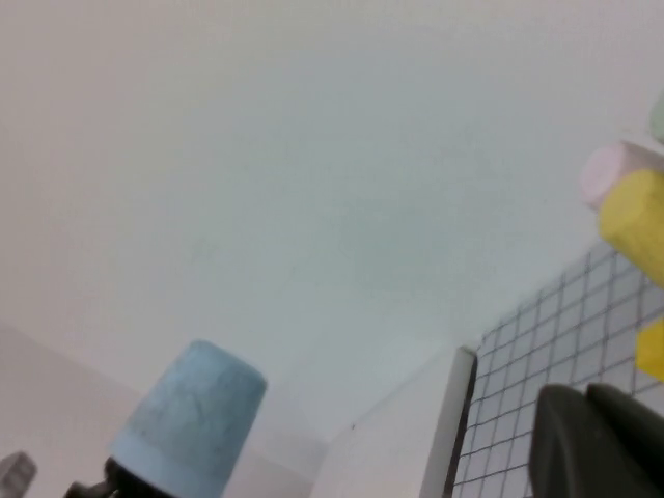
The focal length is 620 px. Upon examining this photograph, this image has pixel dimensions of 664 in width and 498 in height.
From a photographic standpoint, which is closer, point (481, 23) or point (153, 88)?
point (481, 23)

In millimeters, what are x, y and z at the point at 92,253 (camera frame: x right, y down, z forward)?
(-371, -4, 1015)

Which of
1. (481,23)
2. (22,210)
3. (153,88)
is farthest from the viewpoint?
(22,210)

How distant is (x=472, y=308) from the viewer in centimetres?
82.1

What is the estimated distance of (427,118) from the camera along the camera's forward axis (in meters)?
0.63

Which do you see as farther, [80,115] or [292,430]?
[292,430]

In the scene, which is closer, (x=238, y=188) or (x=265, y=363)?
(x=238, y=188)

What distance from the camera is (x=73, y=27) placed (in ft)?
2.25

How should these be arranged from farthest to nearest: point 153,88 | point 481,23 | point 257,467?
point 257,467, point 153,88, point 481,23

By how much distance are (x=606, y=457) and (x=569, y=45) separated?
1.715 ft

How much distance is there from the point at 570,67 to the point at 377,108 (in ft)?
0.60

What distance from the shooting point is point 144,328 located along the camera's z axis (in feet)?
3.72

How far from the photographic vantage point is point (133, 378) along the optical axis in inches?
51.08

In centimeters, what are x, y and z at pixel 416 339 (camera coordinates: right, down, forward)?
(13.4, 12.1, 90.5)

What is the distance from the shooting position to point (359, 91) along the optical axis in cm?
63.5

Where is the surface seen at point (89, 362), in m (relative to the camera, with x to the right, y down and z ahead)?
(-0.487, 0.222, 1.314)

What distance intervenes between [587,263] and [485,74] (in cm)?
25.0

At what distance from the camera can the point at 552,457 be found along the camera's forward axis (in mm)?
96

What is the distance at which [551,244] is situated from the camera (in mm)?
703

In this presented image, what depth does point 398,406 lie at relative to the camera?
99.5cm

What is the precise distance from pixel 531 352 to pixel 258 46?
17.62 inches

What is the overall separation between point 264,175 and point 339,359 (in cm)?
37.5

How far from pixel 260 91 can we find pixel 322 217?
18.2 cm
